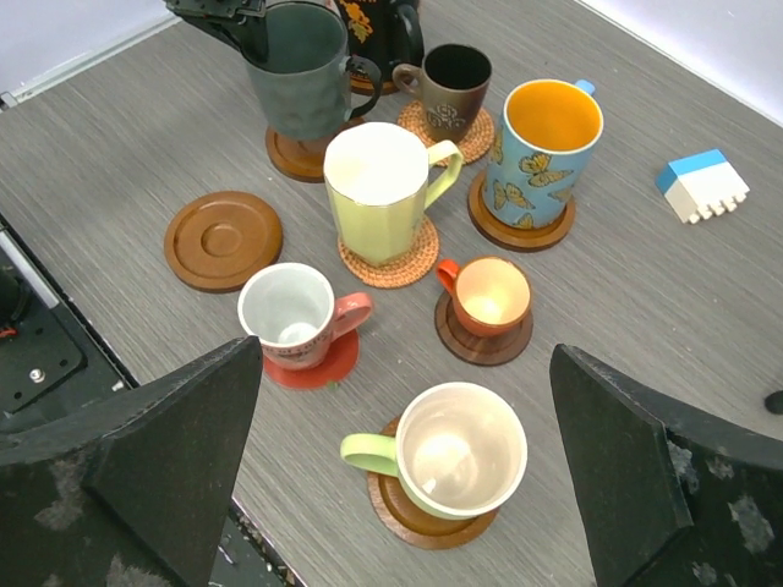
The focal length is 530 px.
measured depth of the dark coaster at (x=486, y=351) (centimeters): 46.6
gripper advance to level with the small orange cup (centimeters): 20.1
required lateral move for the small orange cup: right
fingers to the brown coaster at (x=432, y=532) forward along the gripper's axis (centimeters): 3.2
